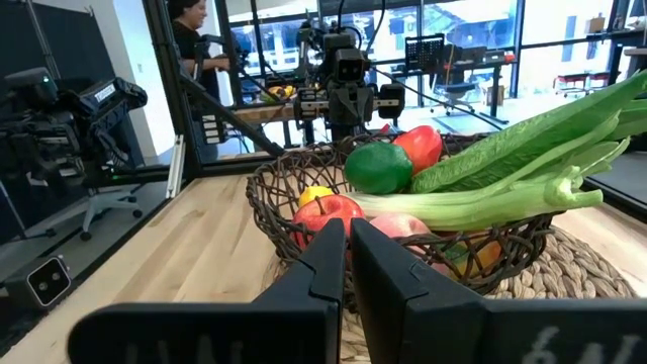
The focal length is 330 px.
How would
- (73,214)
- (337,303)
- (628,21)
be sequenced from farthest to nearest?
1. (628,21)
2. (73,214)
3. (337,303)

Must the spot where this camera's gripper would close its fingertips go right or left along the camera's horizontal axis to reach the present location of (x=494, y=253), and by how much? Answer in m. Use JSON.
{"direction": "right", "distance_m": 0.118}

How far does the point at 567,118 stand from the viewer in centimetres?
23.5

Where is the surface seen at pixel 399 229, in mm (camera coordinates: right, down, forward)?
(61, 36, 260)

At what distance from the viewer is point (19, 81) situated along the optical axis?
63.1 centimetres

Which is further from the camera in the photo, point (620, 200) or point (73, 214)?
point (73, 214)

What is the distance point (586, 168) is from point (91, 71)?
4.152 metres

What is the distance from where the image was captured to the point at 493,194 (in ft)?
0.848

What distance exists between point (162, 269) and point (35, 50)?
351.5 cm

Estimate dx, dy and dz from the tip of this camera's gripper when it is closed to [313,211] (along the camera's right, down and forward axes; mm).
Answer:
(-19, 10, 214)

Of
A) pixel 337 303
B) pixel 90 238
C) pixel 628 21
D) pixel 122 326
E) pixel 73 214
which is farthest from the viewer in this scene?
pixel 628 21

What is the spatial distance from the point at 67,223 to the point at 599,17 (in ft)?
19.601

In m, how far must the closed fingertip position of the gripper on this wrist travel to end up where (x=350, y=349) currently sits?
0.200

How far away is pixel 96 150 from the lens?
777 millimetres

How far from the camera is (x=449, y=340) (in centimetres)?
4.4

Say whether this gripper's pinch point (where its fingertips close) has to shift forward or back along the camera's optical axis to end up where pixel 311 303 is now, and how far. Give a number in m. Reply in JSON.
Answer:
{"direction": "back", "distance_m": 0.052}

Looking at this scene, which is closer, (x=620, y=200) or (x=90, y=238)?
(x=620, y=200)

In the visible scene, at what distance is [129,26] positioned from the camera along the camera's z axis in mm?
3519

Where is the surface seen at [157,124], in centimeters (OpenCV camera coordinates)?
(-190.6, -66.7, 377.2)

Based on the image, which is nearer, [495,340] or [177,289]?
[495,340]

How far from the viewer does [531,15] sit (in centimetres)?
406.5

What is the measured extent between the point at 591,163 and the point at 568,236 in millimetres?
223

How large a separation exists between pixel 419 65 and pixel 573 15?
6.189 ft

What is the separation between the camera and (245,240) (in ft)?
1.593

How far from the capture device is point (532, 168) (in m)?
0.252

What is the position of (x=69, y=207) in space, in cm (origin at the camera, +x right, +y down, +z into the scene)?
(-235.2, 23.1, 302.3)

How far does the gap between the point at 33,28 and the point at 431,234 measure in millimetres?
3878
